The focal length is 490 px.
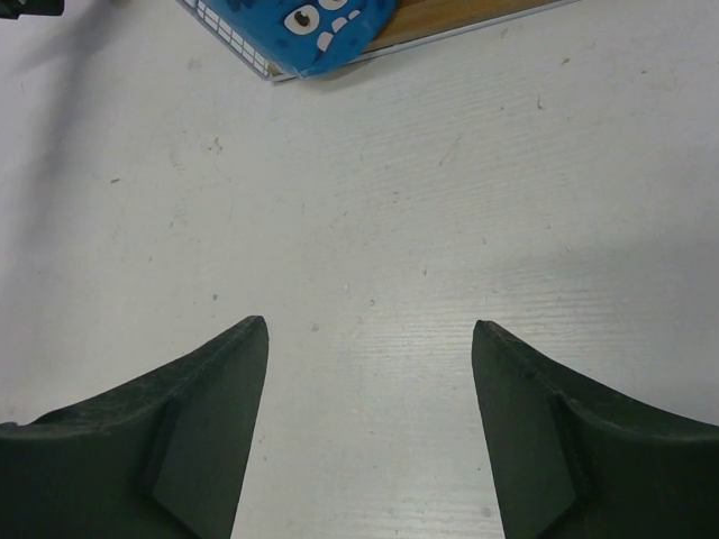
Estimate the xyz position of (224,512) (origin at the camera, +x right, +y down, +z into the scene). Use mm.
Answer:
(-30, 55, 110)

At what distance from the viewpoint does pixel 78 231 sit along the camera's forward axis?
1.547ft

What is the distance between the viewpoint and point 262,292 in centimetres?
34.4

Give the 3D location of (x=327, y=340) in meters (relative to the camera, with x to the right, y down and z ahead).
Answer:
(-0.020, 0.045, 0.310)

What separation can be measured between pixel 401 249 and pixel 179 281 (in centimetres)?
19.1

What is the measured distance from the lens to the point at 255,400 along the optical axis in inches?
5.44

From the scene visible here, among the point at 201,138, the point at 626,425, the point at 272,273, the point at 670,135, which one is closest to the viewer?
the point at 626,425

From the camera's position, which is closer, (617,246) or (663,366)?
(663,366)

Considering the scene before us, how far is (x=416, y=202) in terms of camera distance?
0.30 metres

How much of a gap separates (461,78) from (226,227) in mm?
201

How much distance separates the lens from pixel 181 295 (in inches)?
15.07

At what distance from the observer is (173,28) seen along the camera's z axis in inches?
18.59

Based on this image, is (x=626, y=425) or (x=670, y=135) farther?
(x=670, y=135)

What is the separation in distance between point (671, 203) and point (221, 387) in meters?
0.23

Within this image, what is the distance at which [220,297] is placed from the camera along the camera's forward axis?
1.188 ft

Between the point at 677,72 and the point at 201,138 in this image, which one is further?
the point at 201,138

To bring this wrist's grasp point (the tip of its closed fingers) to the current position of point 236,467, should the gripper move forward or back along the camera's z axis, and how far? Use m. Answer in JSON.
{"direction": "back", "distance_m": 0.031}

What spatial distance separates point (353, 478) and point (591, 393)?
0.726 ft

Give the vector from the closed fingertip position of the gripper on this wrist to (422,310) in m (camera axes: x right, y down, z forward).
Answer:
(0.034, 0.006, 0.133)

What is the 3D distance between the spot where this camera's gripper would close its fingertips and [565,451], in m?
0.08

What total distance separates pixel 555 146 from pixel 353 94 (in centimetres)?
14.8

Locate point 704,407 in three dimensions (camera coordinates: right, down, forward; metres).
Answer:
(0.152, 0.061, 0.207)

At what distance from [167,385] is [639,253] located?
8.89 inches

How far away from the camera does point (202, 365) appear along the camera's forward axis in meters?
0.10

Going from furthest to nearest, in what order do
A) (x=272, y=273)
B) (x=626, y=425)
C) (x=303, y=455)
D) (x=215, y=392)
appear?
(x=272, y=273) → (x=303, y=455) → (x=215, y=392) → (x=626, y=425)

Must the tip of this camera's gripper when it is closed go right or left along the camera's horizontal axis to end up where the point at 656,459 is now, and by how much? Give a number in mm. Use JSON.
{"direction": "right", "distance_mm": 30}

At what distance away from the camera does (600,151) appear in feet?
0.83
